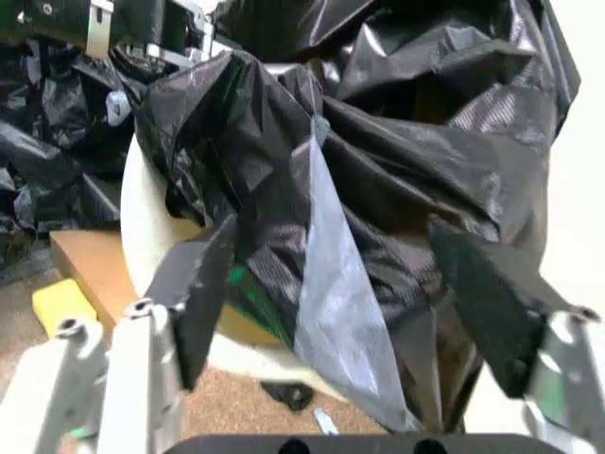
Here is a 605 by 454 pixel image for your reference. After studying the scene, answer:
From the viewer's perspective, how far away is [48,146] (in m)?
0.679

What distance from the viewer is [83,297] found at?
0.571m

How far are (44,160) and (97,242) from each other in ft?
0.586

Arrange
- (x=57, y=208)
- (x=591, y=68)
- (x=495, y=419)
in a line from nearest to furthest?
(x=591, y=68) → (x=495, y=419) → (x=57, y=208)

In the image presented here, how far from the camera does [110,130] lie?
74.9cm

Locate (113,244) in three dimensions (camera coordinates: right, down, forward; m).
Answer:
(-0.395, 0.022, 0.657)

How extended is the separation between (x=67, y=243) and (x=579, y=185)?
0.845 meters

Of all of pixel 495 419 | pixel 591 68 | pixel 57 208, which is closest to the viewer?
pixel 591 68

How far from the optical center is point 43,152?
662 mm

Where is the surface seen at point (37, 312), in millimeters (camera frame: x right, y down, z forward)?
(-463, 108, 544)

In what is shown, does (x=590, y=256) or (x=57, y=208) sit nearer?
(x=590, y=256)

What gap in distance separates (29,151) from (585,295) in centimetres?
97.1

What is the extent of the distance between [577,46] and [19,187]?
35.98 inches

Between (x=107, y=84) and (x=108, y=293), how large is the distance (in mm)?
402

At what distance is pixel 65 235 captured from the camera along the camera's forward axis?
2.129 feet

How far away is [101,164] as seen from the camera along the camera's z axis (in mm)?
733

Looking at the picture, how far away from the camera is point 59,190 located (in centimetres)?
64.7

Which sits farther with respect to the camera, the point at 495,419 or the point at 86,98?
the point at 86,98

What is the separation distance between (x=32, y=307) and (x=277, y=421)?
1.569ft

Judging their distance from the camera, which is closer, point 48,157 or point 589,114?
point 589,114

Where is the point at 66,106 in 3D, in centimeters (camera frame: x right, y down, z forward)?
(-54.2, -21.7, 71.6)

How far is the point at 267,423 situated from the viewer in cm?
51.5

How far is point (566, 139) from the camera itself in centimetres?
34.9
